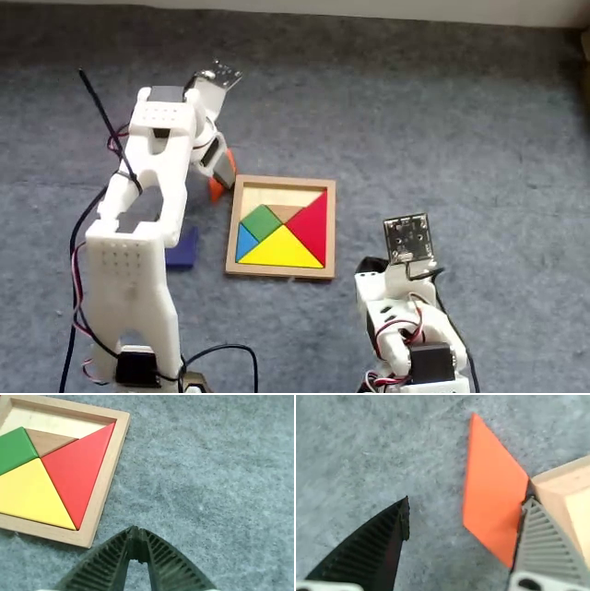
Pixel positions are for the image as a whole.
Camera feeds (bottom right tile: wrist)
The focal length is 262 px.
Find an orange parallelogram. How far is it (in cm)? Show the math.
Position in the image: (491, 485)
Edges: (463, 487), (526, 493)
Size in pixels = √((526 − 463)² + (493 − 487)²) = 63 px
Actual size ≈ 2.6 cm
Distance = focal length × actual size / size in pixels = 262 × 2.6 / 63 = 10.8 cm
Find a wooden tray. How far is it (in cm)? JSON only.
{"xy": [564, 481], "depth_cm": 10.8}
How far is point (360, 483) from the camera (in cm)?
12.3
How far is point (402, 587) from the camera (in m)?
0.14
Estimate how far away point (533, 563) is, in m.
0.08
